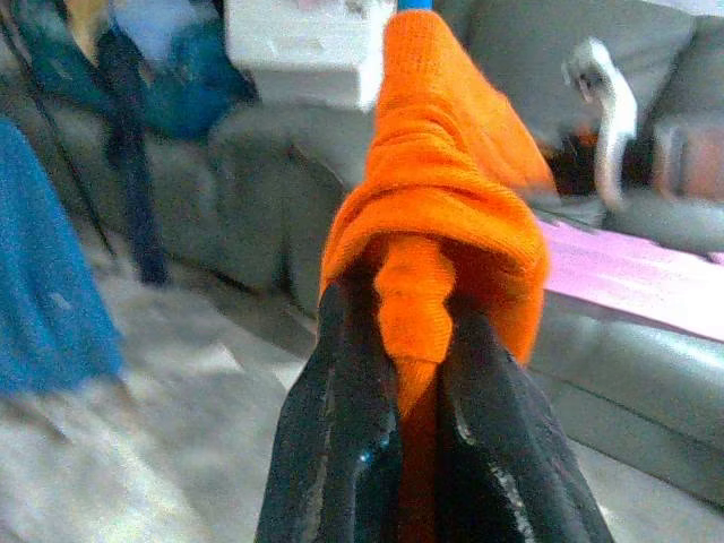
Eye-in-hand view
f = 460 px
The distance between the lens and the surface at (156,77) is 106.4 cm.
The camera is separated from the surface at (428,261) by 7.2 cm.
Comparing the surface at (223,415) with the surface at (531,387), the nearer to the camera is the surface at (531,387).
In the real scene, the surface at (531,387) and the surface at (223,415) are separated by 104.7 cm, point to point.
